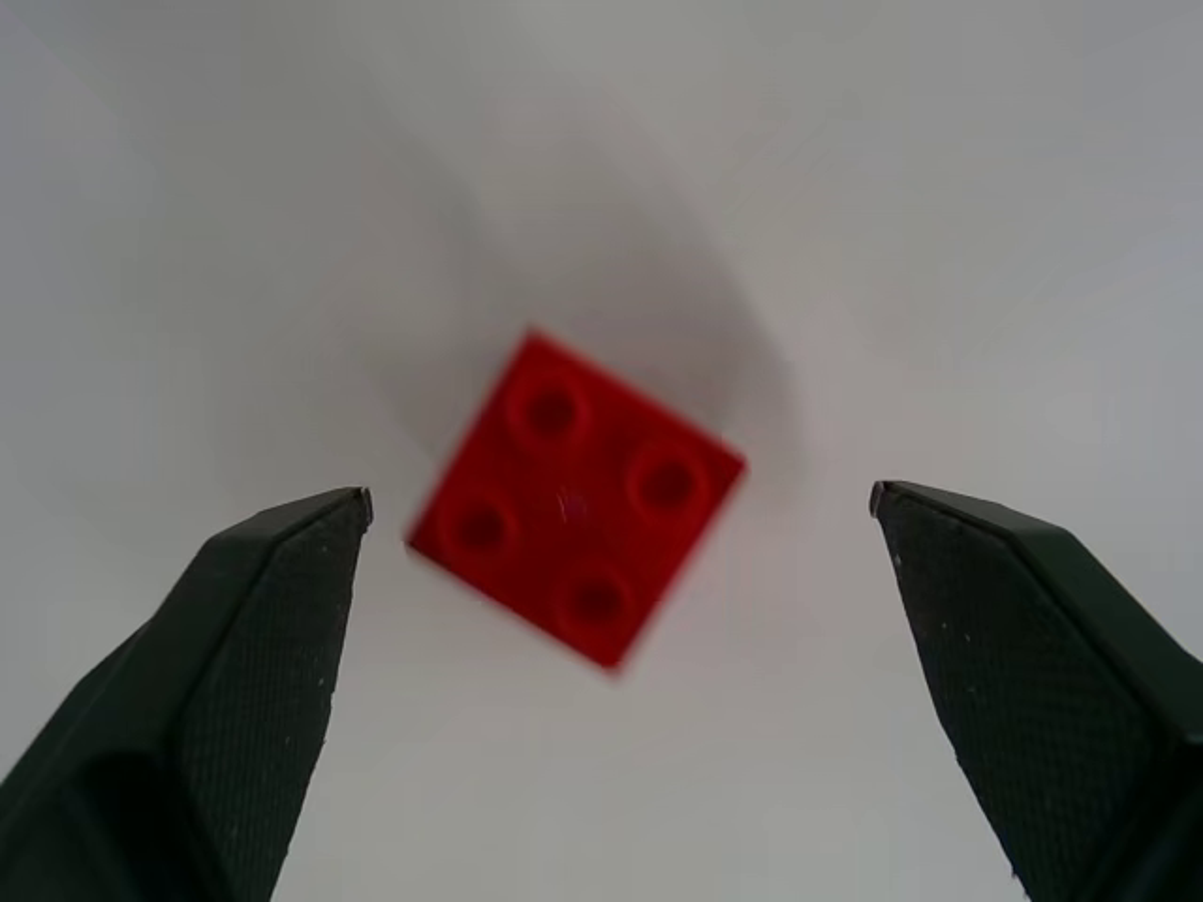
Q1. Edge to edge, how wide is the red cube near <578, 493> (mm)? Write numbers in words.
A1. thirty-five millimetres

Q2. Give me the depth of the red cube near <578, 493>. In mm, please. Write numbers in words.
A2. one hundred three millimetres

